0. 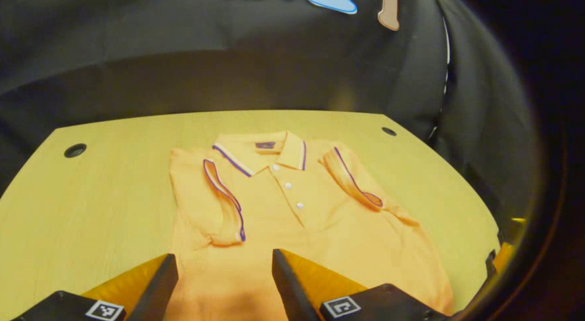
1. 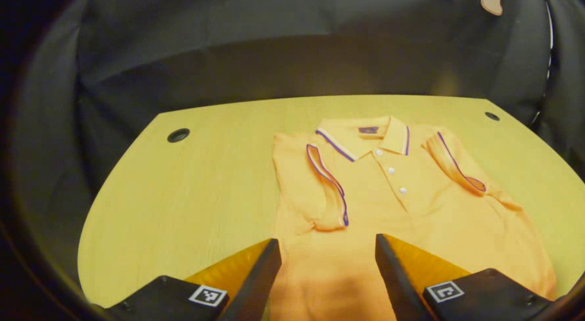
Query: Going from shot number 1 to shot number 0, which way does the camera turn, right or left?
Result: right
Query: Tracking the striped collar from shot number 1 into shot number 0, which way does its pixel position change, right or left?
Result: left
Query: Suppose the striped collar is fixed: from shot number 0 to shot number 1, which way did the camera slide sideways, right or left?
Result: left
